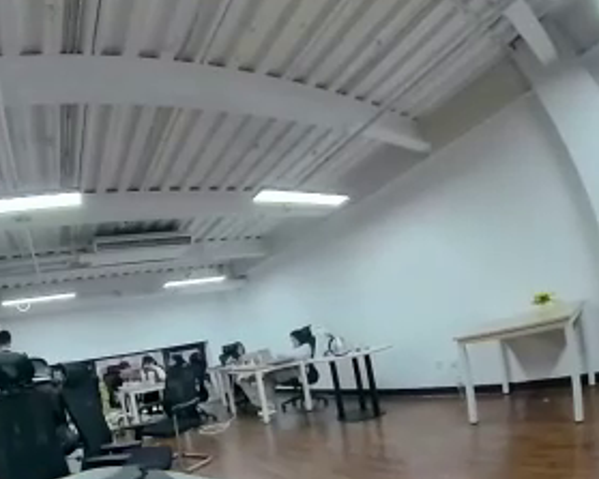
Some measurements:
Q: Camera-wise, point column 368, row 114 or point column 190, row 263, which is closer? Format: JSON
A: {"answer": "point column 368, row 114"}
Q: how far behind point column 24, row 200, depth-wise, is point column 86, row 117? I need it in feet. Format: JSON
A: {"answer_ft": 1.2}
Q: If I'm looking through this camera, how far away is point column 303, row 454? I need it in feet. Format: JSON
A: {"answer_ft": 8.0}
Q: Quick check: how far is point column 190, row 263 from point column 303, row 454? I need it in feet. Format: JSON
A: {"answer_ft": 10.0}
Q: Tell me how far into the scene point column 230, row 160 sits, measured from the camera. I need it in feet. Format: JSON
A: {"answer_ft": 10.7}
